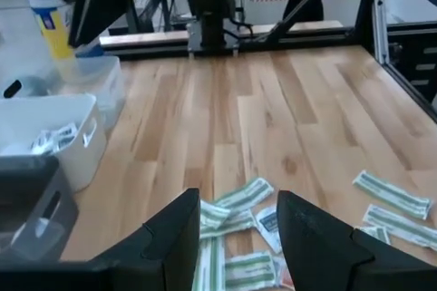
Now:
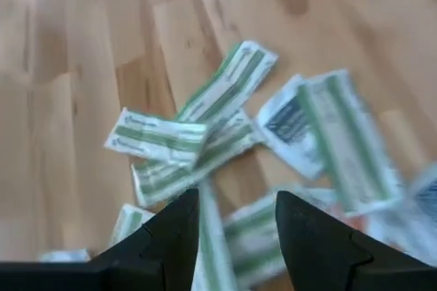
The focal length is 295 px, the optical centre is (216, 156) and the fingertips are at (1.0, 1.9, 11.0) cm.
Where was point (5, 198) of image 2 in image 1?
[96, 217]
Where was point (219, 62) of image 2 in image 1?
[243, 183]
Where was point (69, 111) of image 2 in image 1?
[151, 181]
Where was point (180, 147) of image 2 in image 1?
[212, 217]
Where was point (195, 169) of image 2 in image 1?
[217, 230]
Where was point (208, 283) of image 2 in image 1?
[210, 285]
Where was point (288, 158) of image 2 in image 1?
[267, 239]
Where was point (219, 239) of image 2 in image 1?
[222, 267]
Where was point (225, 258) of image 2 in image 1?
[222, 277]
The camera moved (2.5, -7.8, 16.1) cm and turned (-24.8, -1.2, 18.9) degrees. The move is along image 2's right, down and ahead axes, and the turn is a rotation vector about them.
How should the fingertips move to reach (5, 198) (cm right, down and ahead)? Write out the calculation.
In image 1: (96, 217)
Lens distortion: small
Corrected for the turn = (96, 217) rotated by (24.8, 1.2, -18.9) degrees = (110, 124)
Parallax in x = 110 - 5 = 105 px
Pixels from centre = 110 - 216 = -106 px
Depth = (focal length × move right - pixels from centre × move ahead) / parallax = (295 × 2.5 - (-106) × 16.1) / 105 = (737.5 - (-1706.6)) / 105 = 2444.1 / 105 = 23.3 cm
Right of the camera ≈ -16.9 cm
Down from the camera ≈ 3.4 cm
Offset = (right, down, depth) - fingertips = (-16.9, 3.4, 23.3) - (1.0, 1.9, 11.0) = (-17.9, 1.5, 12.3) cm
Between the fingers? no
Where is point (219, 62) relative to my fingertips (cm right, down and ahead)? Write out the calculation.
In image 1: (243, 183)
Lens distortion: small
Corrected for the turn = (243, 183) rotated by (24.8, 1.2, -18.9) degrees = (237, 41)
Parallax in y = 41 - 62 = -21 px
Pixels from centre = 41 - 156 = -115 px
Depth = (focal length × move down - pixels from centre × move ahead) / parallax = (295 × (-7.8) - (-115) × 16.1) / (-21) = (-2301 - (-1851.5)) / (-21) = -449.5 / (-21) = 21.4 cm
Right of the camera = (x - centre x) × depth / focal length = (219 - 216) × 21.4 / 295 = 0.2 cm
Down from the camera = (y - centre y) × depth / focal length = (62 - 156) × 21.4 / 295 = -6.8 cm
Offset = (right, down, depth) - fingertips = (0.2, -6.8, 21.4) - (1.0, 1.9, 11.0) = (-0.8, -8.7, 10.4) cm
Between the fingers? no
